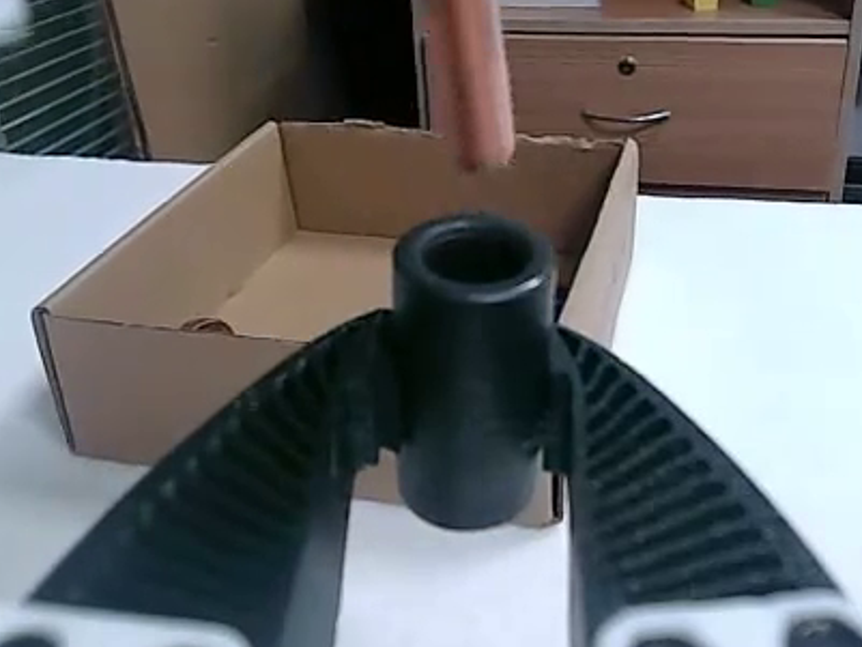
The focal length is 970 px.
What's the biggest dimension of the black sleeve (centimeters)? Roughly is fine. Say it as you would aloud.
four centimetres
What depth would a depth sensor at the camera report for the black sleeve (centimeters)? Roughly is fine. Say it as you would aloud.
twelve centimetres
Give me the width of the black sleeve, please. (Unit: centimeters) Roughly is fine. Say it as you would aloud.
two centimetres
